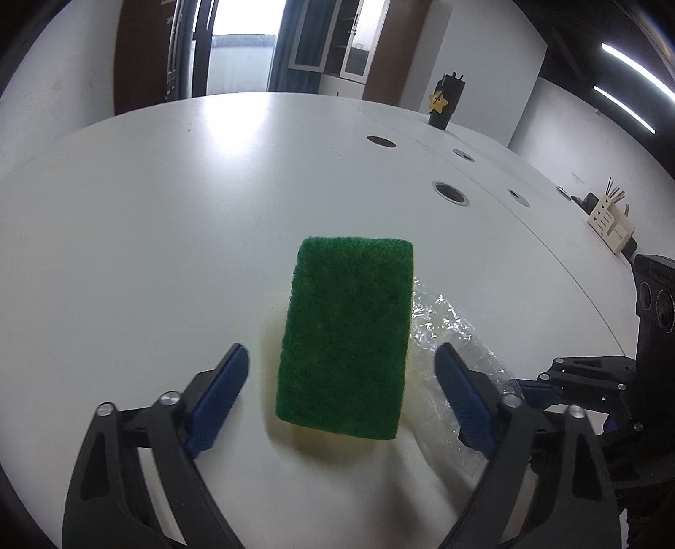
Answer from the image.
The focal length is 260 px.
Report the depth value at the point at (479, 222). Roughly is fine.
approx. 32cm
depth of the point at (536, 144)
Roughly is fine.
approx. 303cm
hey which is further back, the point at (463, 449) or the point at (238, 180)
the point at (238, 180)
